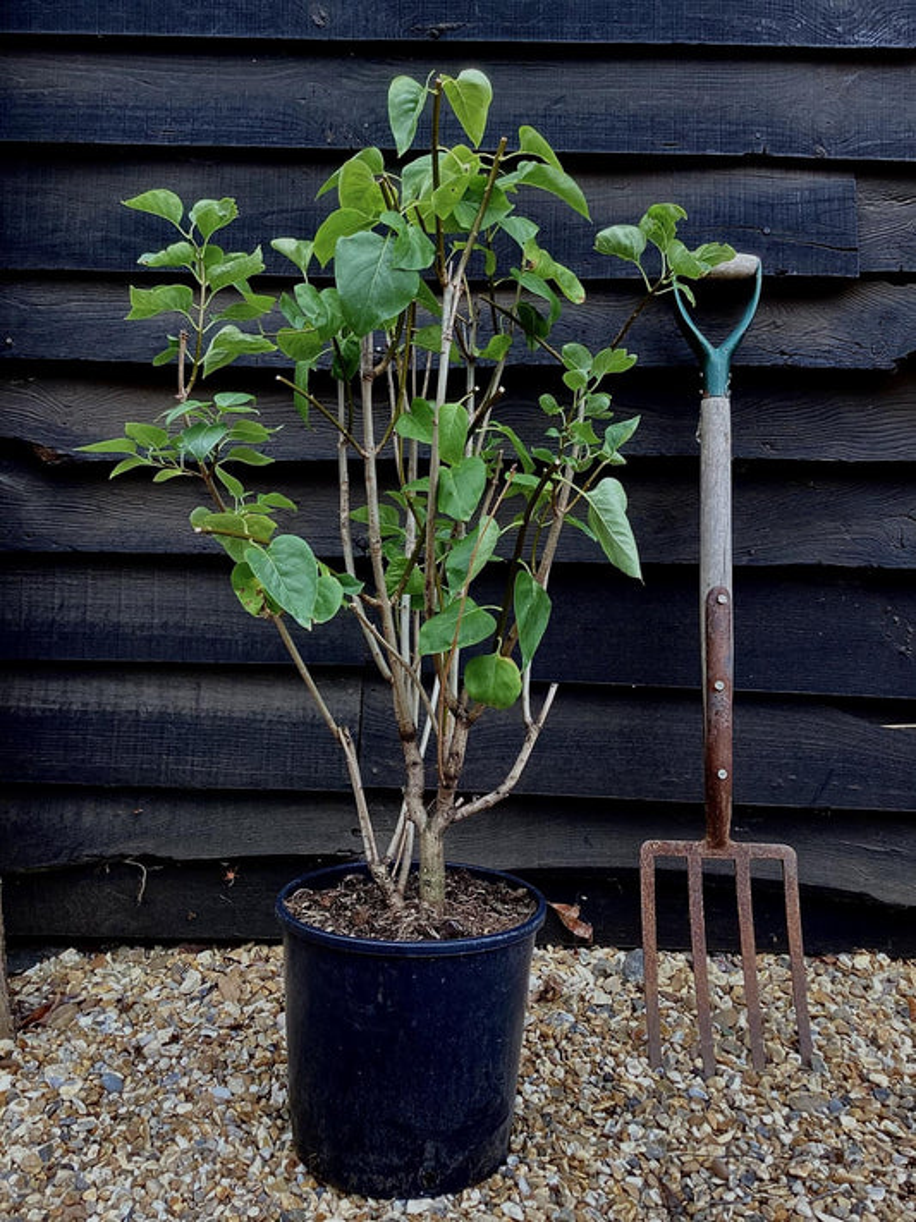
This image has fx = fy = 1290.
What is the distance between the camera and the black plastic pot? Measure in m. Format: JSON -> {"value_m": 1.37}
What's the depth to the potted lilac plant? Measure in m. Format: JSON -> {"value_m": 1.45}
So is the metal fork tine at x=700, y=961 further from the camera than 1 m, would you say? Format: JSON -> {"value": true}
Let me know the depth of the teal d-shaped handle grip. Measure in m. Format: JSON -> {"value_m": 1.71}
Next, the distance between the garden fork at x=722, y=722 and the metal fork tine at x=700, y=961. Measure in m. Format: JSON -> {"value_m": 0.31}
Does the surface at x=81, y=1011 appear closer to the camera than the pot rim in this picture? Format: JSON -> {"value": false}
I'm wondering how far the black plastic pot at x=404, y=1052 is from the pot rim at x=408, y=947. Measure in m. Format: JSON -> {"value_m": 0.12}
